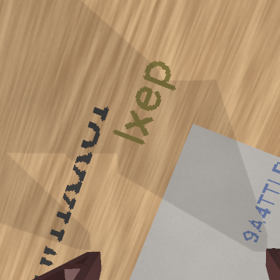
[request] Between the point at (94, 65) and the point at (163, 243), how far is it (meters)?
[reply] 0.060 meters.
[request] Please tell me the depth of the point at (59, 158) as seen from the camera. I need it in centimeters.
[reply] 14.3 centimeters.
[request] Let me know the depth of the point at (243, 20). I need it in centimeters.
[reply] 12.8 centimeters.
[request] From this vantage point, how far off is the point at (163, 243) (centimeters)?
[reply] 14.6 centimeters.
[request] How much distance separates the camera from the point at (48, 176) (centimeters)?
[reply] 14.5 centimeters.
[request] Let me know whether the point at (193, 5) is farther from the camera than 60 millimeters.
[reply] Yes.
